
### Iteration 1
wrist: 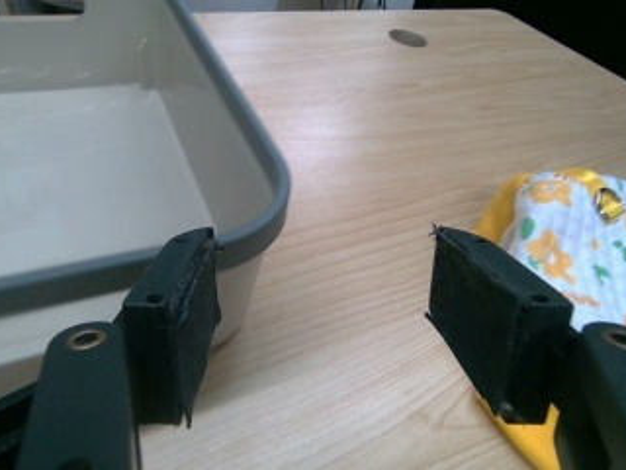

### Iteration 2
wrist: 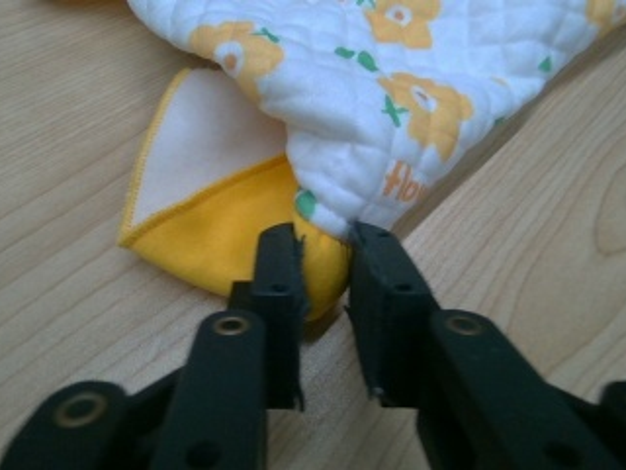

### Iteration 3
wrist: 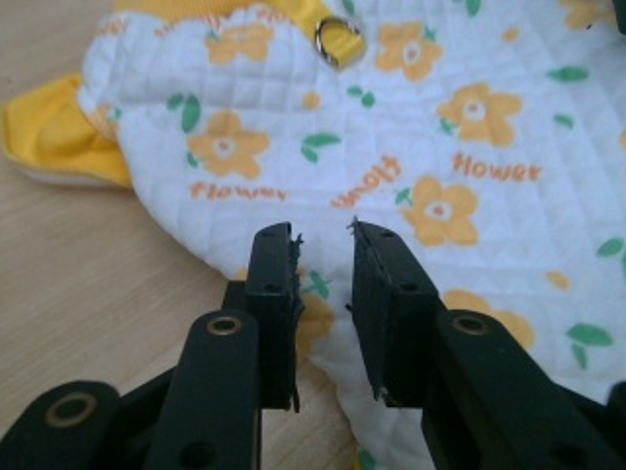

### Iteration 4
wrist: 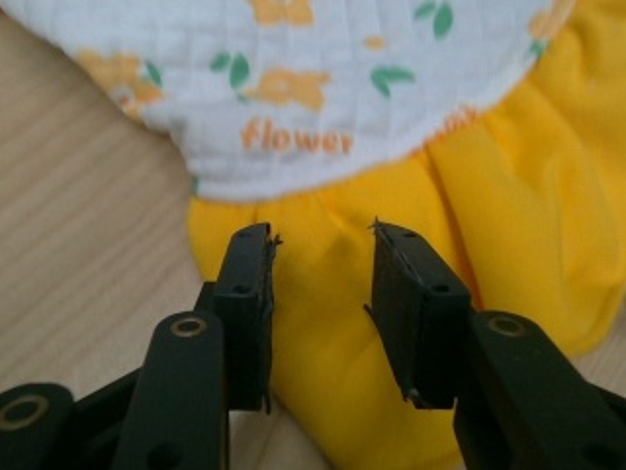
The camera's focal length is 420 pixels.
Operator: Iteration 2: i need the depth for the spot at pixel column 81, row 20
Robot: It's about 161 mm away.
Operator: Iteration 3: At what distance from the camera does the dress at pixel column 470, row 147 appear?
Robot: I'd estimate 148 mm.
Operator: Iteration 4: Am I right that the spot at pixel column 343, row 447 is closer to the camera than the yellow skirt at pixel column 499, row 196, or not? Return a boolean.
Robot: True
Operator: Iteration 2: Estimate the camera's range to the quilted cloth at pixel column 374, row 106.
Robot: I'd say 94 mm.
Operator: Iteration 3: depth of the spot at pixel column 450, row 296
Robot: The camera is 102 mm from the spot at pixel column 450, row 296.
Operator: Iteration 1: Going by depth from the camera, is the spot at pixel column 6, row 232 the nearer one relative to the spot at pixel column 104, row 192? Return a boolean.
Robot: True
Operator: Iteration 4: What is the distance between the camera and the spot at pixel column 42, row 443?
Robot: That's 48 mm.
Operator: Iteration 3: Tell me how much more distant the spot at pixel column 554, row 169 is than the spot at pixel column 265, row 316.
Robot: Close to 61 mm.
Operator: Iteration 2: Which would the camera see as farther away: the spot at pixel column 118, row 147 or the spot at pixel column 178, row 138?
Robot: It would be the spot at pixel column 118, row 147.
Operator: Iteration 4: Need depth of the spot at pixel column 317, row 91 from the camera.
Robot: Roughly 136 mm from the viewpoint.
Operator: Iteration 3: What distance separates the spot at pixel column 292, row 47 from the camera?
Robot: The depth is 162 mm.
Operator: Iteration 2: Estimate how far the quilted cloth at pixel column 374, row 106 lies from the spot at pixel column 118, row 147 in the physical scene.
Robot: I get 88 mm.
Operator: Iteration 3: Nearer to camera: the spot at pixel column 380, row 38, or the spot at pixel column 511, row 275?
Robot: The spot at pixel column 511, row 275 is in front.
